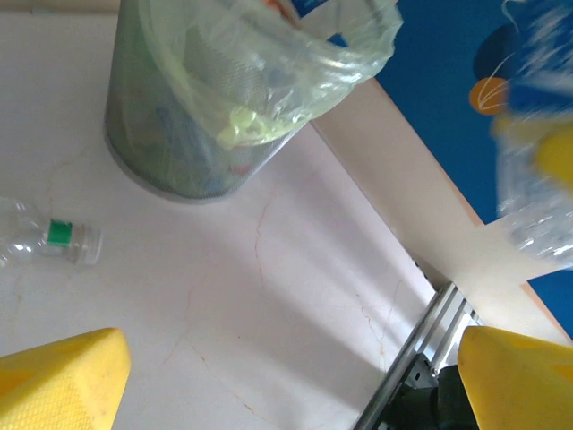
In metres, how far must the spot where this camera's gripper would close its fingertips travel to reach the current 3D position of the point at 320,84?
0.247

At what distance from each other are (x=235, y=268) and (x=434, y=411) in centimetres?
30.9

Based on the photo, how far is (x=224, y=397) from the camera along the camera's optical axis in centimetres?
38.6

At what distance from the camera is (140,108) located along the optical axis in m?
0.360

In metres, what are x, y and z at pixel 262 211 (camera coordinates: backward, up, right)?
(-0.539, 0.004, -0.037)

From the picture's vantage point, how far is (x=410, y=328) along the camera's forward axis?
0.598m

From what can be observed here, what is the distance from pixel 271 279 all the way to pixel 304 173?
0.225 metres

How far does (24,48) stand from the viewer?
449 millimetres

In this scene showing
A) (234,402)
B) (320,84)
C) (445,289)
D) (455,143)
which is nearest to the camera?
(320,84)

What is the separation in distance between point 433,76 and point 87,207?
1.906ft

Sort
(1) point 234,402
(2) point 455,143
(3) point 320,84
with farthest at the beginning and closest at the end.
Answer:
(2) point 455,143 > (1) point 234,402 > (3) point 320,84

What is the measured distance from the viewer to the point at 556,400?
6.1cm

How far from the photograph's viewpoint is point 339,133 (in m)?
0.775

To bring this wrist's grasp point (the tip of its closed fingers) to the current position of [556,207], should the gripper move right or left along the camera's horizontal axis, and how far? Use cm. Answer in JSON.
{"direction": "right", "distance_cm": 12.3}

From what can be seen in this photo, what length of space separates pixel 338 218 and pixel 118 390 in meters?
0.557

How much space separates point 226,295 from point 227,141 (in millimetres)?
200

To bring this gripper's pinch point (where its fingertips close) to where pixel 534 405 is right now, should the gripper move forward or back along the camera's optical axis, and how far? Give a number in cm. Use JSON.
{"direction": "back", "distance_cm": 2.7}

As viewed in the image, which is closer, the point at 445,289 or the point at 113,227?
the point at 113,227

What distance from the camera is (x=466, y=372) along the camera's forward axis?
0.091 meters

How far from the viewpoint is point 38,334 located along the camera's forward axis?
322 mm

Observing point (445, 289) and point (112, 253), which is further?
point (445, 289)

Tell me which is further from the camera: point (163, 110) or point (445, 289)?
point (445, 289)

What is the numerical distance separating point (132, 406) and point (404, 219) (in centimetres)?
60.3

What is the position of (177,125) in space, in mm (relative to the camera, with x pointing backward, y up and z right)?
(-349, 88, -109)

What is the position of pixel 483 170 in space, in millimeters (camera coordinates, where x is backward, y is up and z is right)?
(-619, 78, 349)

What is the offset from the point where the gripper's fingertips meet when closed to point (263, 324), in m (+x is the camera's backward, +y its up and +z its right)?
(-0.359, -0.107, -0.032)

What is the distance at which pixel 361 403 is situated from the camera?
477 mm
